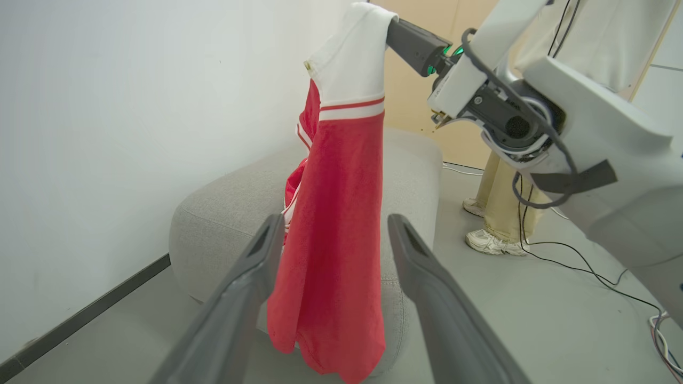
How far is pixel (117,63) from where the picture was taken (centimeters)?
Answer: 58.1 cm
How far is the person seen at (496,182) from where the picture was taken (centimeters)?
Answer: 108.2 cm
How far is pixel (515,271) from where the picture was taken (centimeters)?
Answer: 102.2 cm
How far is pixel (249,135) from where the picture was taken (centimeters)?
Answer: 105.6 cm
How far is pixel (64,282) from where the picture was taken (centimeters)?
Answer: 59.1 cm
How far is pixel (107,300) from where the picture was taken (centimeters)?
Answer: 69.8 cm
